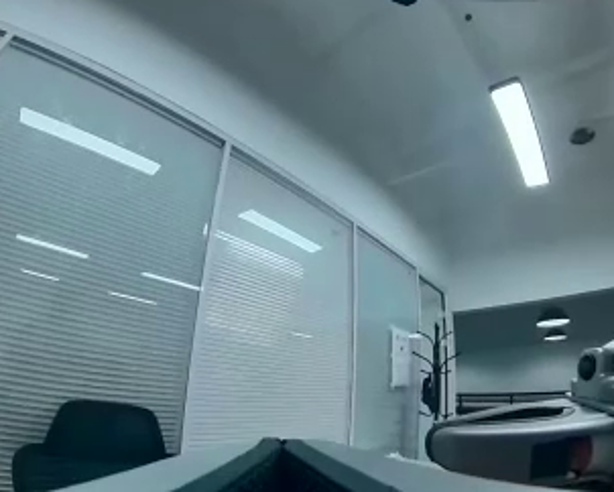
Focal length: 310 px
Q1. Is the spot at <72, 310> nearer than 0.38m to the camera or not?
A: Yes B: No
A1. B

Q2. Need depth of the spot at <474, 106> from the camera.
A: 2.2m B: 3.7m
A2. A

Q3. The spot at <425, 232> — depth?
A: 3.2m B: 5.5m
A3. A

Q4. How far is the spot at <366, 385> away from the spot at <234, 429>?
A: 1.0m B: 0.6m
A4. A

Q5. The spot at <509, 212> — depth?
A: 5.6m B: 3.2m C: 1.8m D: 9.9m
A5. B

